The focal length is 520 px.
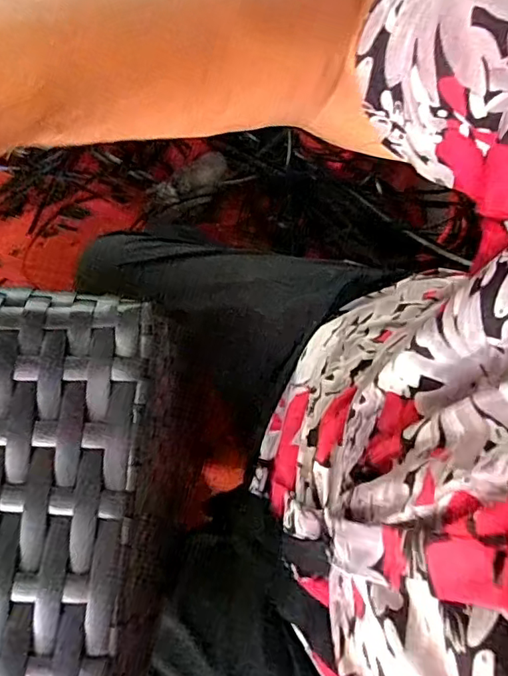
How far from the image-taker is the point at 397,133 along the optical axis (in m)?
0.242

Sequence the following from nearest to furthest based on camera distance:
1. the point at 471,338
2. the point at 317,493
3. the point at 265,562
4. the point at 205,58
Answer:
the point at 205,58 → the point at 471,338 → the point at 317,493 → the point at 265,562

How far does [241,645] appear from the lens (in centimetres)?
42.3

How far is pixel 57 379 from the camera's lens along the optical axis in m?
0.206

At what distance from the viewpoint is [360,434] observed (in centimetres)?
33.7

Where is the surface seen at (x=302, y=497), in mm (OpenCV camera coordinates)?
(34, 105, 393)

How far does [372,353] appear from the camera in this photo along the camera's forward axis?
41.0 cm

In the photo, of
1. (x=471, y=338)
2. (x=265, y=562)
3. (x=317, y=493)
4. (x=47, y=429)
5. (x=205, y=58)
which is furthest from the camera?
(x=265, y=562)

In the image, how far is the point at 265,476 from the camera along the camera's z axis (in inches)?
18.70

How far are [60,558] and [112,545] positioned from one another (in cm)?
1.8

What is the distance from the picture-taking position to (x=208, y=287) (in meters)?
0.485

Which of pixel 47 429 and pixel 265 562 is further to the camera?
pixel 265 562

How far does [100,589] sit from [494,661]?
0.139 metres

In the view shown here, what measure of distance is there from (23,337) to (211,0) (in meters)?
0.142

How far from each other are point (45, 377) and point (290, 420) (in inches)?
10.48

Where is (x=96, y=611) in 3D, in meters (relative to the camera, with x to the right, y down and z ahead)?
(-0.056, 0.093, 0.210)

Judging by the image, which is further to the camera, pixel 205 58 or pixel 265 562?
pixel 265 562

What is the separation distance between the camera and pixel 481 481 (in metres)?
0.216

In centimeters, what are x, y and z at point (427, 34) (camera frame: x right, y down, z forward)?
(7.1, -12.4, 19.0)

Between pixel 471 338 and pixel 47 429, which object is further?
pixel 471 338

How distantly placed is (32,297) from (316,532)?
259 mm

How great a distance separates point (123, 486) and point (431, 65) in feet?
0.673

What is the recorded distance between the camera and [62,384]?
0.207m
